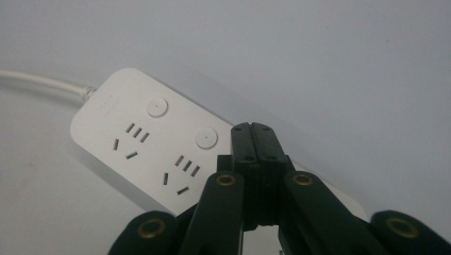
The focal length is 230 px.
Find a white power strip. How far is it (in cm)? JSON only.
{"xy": [154, 146], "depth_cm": 15.4}
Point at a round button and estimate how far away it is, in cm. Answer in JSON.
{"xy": [206, 139], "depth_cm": 15.4}
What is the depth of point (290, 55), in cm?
21.3
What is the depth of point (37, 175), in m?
0.18
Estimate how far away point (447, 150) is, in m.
0.19
